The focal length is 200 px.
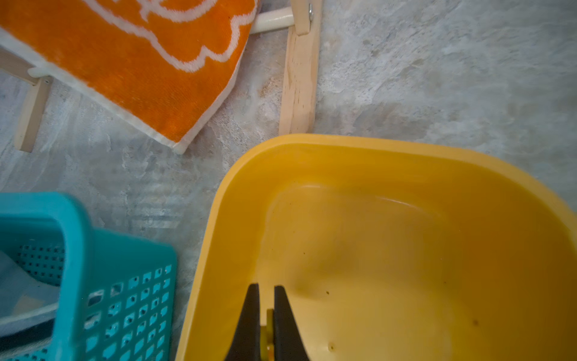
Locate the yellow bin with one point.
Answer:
(375, 162)

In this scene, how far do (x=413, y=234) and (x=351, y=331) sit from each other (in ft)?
0.256

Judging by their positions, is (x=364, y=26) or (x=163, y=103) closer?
(x=163, y=103)

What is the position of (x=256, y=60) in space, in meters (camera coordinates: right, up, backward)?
(-0.021, 0.119, -0.215)

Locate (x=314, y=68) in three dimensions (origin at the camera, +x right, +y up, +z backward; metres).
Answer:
(0.035, 0.094, -0.182)

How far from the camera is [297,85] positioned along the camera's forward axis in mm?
182

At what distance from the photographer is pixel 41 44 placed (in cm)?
9.5

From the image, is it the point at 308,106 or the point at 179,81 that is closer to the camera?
the point at 179,81

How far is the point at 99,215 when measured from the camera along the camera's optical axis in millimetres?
245

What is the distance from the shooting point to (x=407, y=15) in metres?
0.174

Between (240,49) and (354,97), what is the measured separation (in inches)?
4.40

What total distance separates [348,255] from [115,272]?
155 millimetres

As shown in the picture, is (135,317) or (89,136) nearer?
(135,317)

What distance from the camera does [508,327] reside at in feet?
0.297

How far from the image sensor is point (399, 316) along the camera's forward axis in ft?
0.450

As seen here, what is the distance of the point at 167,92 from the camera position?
0.491ft

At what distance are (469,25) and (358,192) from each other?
5.96 inches

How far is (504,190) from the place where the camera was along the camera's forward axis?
0.282 feet

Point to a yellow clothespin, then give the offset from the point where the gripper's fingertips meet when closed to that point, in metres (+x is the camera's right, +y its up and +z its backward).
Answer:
(267, 328), offset (-0.004, 0.002, 0.024)
